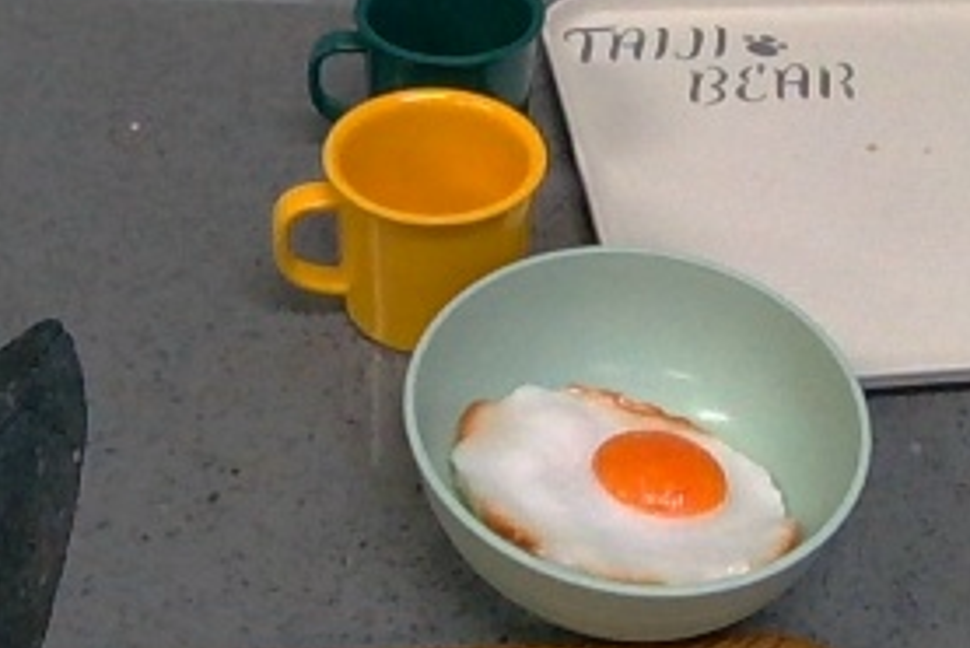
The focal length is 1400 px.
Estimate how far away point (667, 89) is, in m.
0.638
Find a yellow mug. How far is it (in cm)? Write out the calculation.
Pixel: (432, 183)
Edges: (343, 303), (496, 102)
Size in the image = sqrt((496 - 343)**2 + (303 - 102)**2) = 253 px
True size ~ 8.9 cm
Depth = focal length * true size / size in the image = 1400 * 8.9 / 253 = 49.2 cm
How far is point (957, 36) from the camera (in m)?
0.686
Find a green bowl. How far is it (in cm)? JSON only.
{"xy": [681, 334], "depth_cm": 45.8}
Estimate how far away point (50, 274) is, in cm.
52.3
